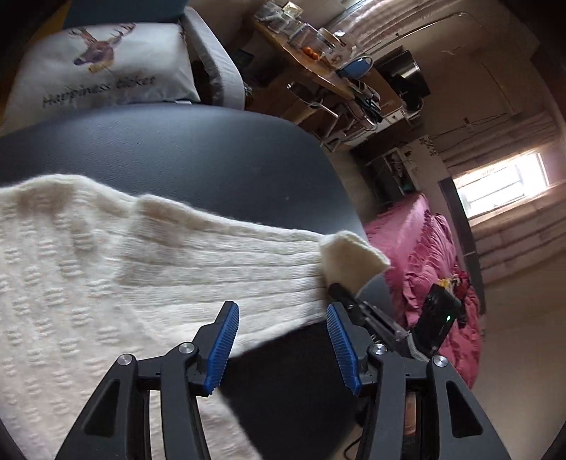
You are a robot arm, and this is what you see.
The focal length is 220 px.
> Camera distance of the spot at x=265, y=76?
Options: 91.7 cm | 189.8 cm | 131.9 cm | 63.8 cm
91.7 cm
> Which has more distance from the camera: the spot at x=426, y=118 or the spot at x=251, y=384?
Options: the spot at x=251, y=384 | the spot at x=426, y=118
the spot at x=426, y=118
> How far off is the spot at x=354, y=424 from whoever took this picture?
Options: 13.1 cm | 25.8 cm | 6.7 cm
25.8 cm
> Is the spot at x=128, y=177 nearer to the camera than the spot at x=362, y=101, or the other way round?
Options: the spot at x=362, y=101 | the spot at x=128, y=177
the spot at x=128, y=177
